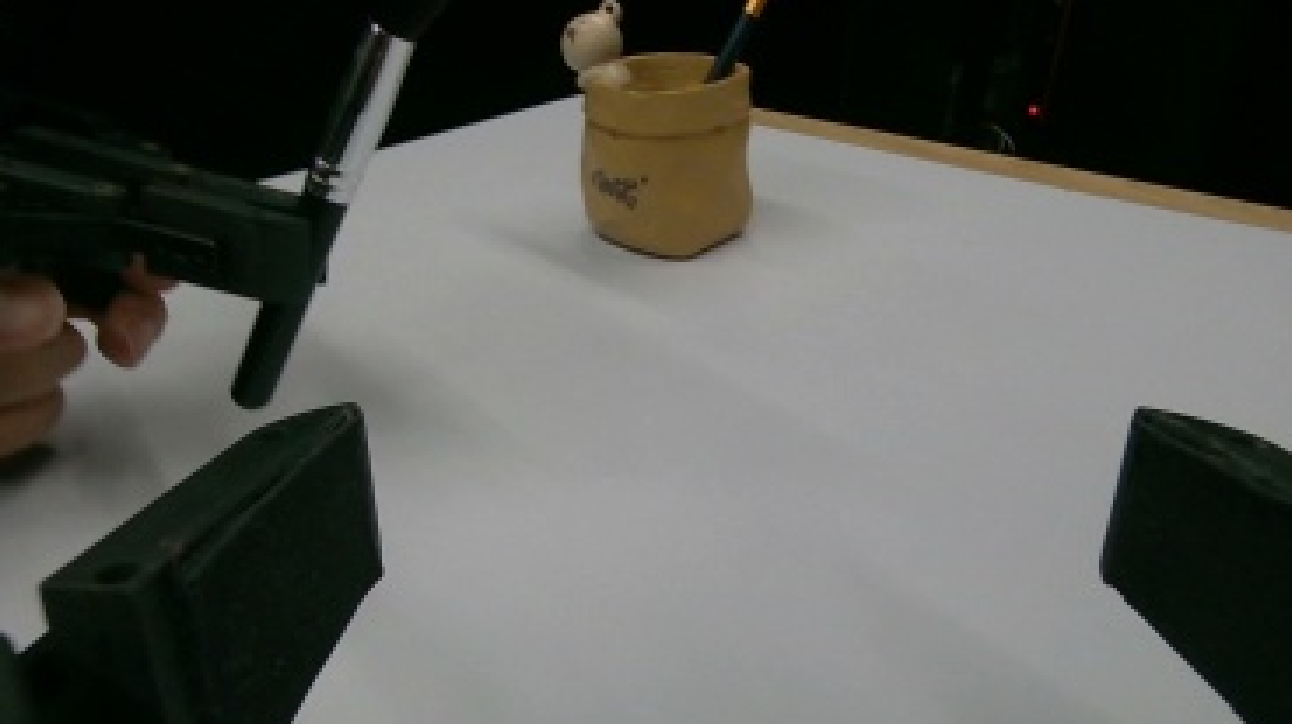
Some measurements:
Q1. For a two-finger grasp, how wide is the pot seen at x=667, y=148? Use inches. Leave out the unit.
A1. 3.0

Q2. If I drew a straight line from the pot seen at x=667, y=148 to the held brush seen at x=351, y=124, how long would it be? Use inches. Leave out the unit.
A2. 6.5

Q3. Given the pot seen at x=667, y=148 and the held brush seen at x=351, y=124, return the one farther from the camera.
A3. pot

